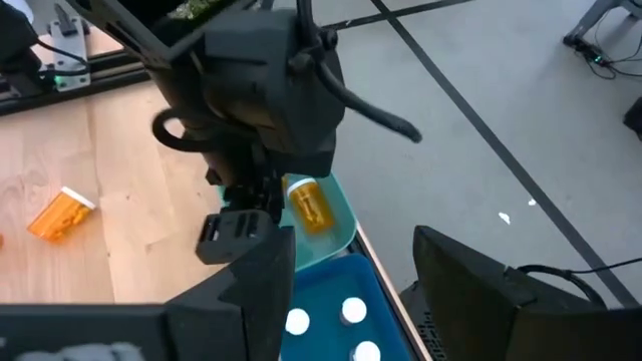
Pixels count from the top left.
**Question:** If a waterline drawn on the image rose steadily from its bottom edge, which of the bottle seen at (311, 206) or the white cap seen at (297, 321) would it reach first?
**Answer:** the white cap

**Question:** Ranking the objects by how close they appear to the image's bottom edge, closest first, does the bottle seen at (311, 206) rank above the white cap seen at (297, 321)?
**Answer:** no

